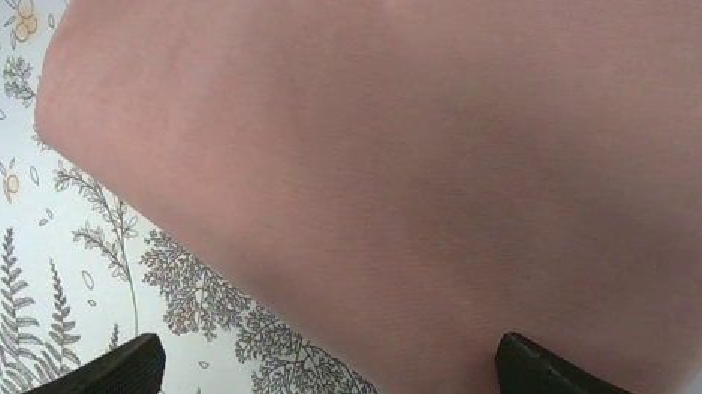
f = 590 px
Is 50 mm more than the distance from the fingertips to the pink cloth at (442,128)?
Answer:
No
